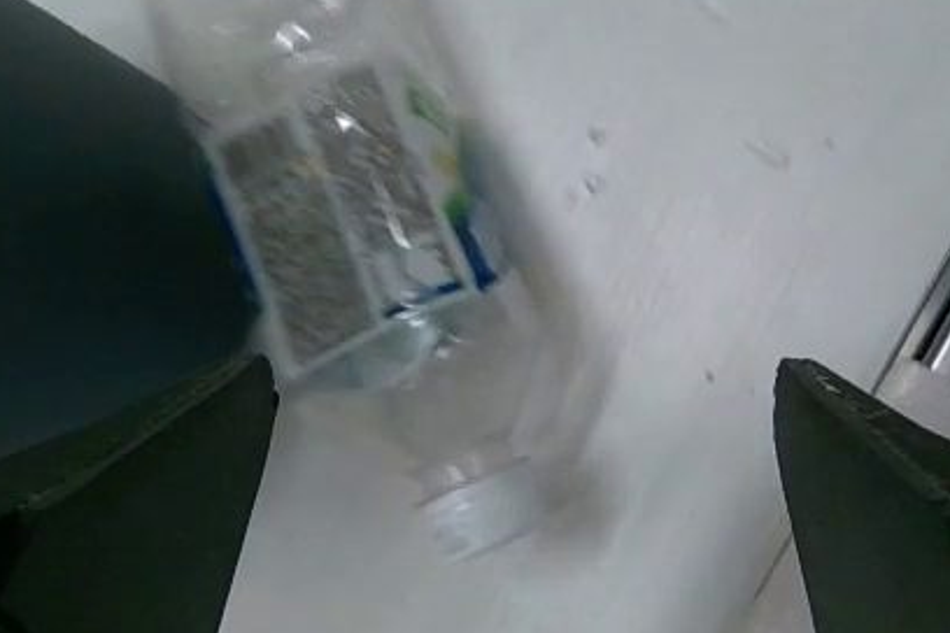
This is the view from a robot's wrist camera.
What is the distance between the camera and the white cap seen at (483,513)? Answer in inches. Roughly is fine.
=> around 9 inches
